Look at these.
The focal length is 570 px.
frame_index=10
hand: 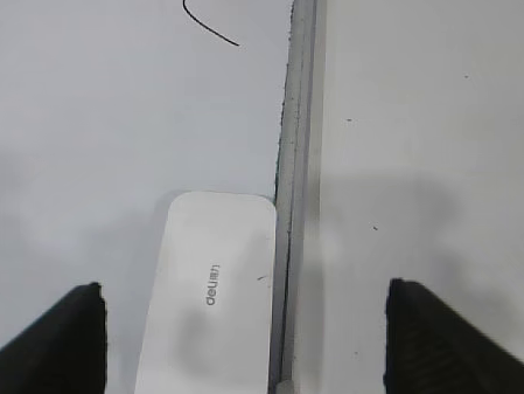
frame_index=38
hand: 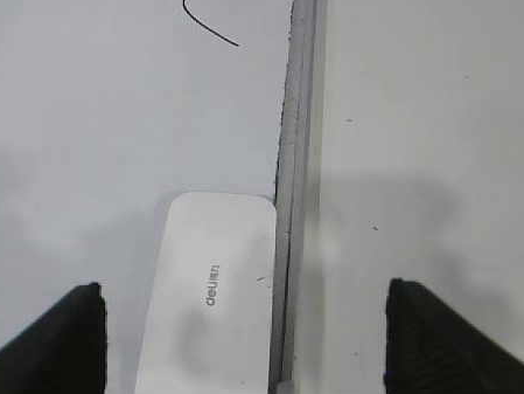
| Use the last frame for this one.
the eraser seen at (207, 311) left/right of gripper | left |
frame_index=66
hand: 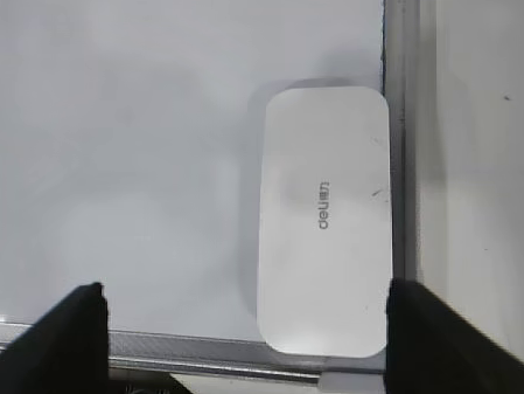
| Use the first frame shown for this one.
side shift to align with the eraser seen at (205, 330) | left: 16 millimetres |
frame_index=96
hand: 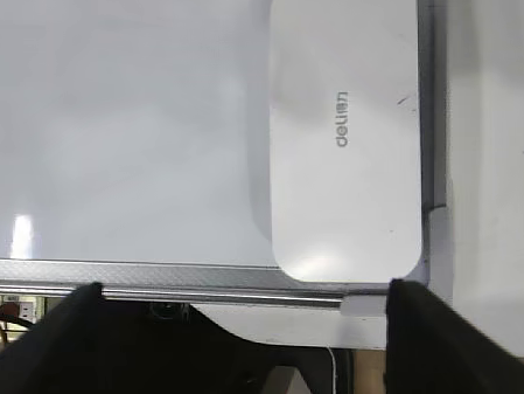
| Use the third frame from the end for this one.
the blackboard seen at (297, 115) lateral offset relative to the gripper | right: 43 millimetres |
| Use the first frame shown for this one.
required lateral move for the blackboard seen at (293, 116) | right |
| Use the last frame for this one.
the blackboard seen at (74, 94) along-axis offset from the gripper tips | 193 millimetres |
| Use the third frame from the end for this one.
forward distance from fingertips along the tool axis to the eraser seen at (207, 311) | 131 millimetres |
